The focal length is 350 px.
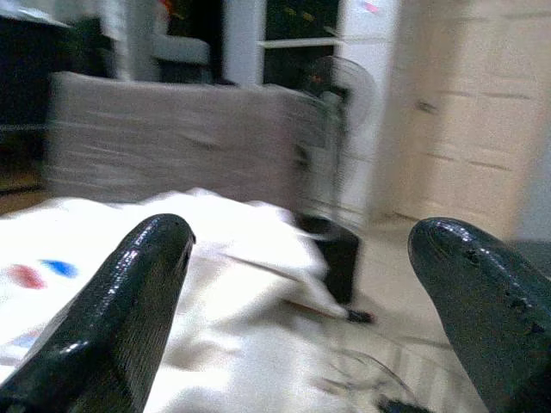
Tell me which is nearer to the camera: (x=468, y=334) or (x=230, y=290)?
(x=468, y=334)

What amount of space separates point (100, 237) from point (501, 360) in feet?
1.236

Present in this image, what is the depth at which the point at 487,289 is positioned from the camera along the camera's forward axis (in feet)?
0.232

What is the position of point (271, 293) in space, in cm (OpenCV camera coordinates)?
(-0.2, 5.5, 21.3)

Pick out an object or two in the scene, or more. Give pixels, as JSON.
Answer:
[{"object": "fan", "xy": [344, 95]}]

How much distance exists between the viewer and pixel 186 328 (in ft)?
0.584

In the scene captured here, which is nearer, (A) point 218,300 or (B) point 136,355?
(B) point 136,355

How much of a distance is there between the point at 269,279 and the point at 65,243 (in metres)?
0.251

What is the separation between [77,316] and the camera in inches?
2.34

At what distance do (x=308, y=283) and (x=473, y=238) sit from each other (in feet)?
0.543

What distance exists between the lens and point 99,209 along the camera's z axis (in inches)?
16.61

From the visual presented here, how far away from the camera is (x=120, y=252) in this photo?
0.246 ft

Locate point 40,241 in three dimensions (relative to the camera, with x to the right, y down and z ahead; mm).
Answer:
(-237, 38, 350)

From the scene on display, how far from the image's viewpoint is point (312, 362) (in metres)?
0.233

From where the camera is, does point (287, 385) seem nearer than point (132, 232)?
No

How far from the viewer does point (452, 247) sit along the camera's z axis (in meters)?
0.083

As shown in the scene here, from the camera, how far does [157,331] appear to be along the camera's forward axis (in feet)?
0.255

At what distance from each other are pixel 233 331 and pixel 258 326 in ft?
0.066
